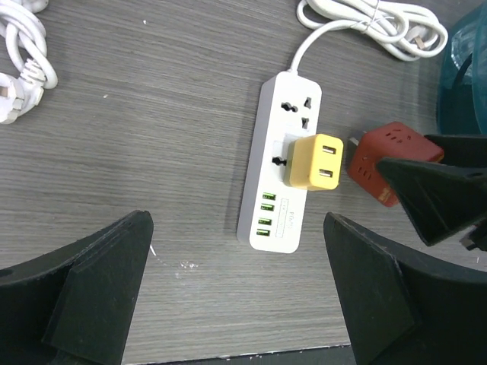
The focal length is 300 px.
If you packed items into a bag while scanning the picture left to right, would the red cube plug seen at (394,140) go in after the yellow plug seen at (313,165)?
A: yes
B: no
A
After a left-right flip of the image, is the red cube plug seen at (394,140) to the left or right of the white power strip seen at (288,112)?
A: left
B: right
A
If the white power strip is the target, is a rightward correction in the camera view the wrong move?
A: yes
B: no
B
